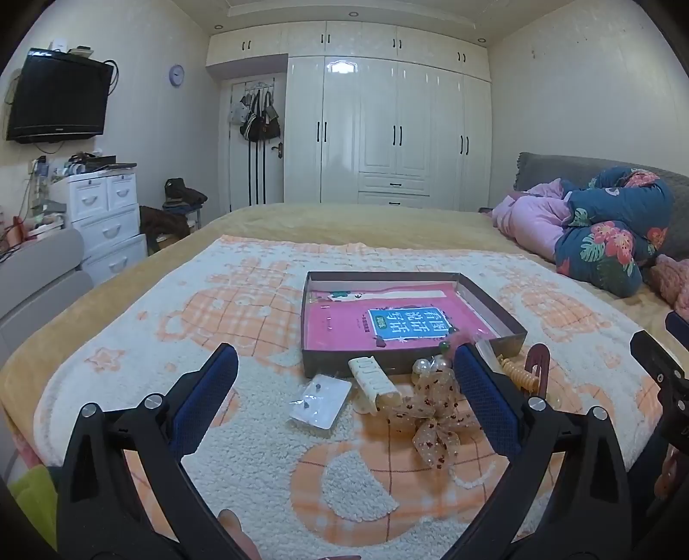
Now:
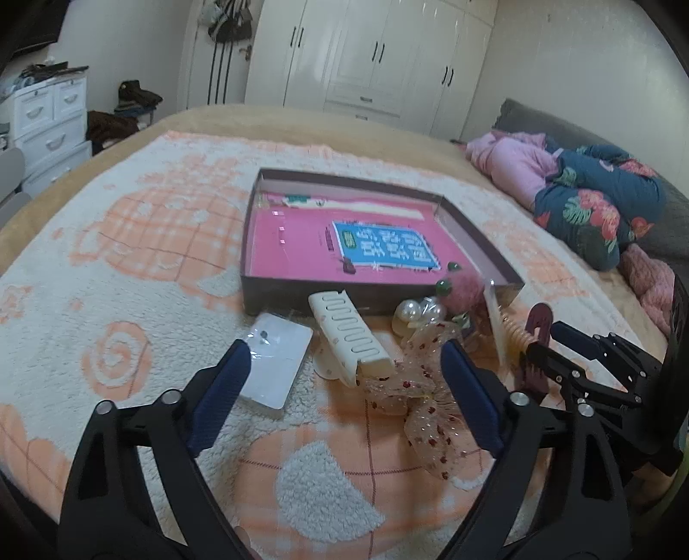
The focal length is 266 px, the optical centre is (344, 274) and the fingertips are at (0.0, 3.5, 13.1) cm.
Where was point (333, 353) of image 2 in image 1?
[364, 394]
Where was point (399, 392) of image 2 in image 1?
[407, 414]
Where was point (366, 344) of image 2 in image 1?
[383, 384]
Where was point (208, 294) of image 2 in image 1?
[277, 365]
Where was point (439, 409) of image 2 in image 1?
[439, 427]
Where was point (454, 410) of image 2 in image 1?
[453, 428]
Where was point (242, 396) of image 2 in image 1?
[301, 422]
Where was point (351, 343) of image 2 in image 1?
[373, 384]
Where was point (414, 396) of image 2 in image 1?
[418, 417]
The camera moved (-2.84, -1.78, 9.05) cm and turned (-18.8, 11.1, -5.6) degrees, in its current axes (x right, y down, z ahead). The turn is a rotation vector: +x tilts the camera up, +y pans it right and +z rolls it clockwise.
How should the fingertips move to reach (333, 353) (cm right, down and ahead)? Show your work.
Match in image 1: (364, 394)
Lens distortion: too large to triangulate
Estimated depth ≈ 15.3 cm
Right of the camera ≈ -0.6 cm
Down from the camera ≈ 4.7 cm
From the fingertips = (right, down, depth) − fingertips = (-0.6, 4.7, 15.3) − (0.0, 3.5, 13.1) = (-0.6, 1.2, 2.2) cm
Would the fingertips close on that exact spot? no
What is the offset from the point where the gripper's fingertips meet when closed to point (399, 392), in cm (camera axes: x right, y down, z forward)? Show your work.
Match in image 1: (407, 414)
Lens distortion: too large to triangulate
Estimated depth ≈ 13.6 cm
Right of the camera ≈ 3.1 cm
Down from the camera ≈ 6.6 cm
From the fingertips = (right, down, depth) − fingertips = (3.1, 6.6, 13.6) − (0.0, 3.5, 13.1) = (3.1, 3.1, 0.5) cm
Would the fingertips close on that exact spot? no
